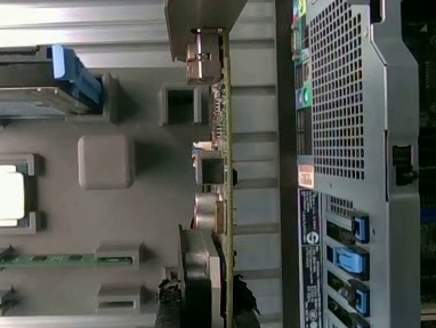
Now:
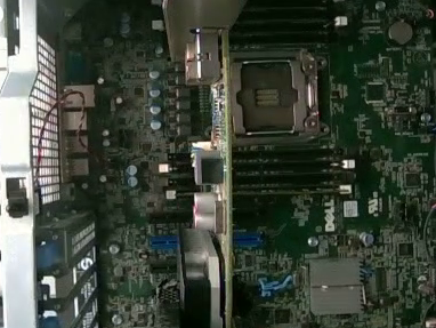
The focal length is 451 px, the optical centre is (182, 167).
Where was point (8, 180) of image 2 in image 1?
[394, 147]
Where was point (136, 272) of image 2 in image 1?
hidden
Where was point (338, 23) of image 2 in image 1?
out of view
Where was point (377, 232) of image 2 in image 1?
out of view
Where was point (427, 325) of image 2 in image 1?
out of view
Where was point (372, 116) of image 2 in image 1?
out of view
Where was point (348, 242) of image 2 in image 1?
out of view
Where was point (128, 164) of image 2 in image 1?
hidden
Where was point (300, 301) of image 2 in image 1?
out of view
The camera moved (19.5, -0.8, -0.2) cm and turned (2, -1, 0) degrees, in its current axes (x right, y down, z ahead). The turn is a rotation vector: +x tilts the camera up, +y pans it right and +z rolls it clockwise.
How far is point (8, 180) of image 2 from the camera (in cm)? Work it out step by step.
In image 1: (394, 147)
Lens distortion: small
Without the rotation = (394, 147) rotated by (-2, 1, 0) degrees = (403, 163)
Shift in x = 403 - 8 = 395 px
Pixels from centre = 403 - 182 = 221 px
Depth = (focal length · move right - pixels from centre · move ahead) / shift = (451 · 19.5 - 221 · (-0.2)) / 395 = (8794.5 - (-44.2)) / 395 = 8838.7 / 395 = 22.4 cm
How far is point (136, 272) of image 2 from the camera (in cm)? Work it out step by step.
In image 1: hidden, so can't triangulate
Estimated depth ≈ 37.2 cm
